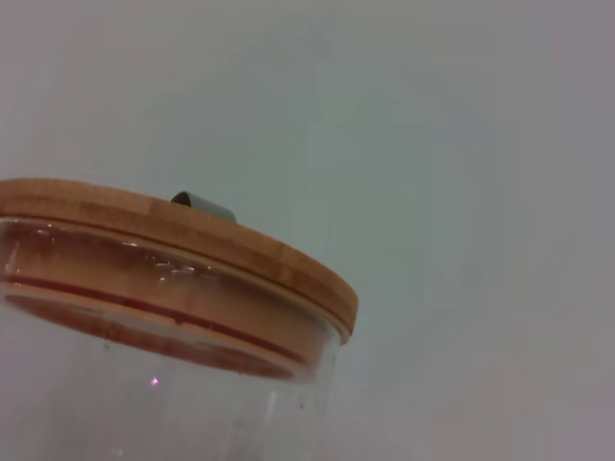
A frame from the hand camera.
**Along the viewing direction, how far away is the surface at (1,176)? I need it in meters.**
About 0.392 m

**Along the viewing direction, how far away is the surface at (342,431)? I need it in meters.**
About 0.333 m

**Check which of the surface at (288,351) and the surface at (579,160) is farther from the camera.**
The surface at (579,160)

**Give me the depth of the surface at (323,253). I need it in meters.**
About 0.367 m

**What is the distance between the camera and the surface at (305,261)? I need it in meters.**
About 0.197 m

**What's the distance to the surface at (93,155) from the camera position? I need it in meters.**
About 0.393 m

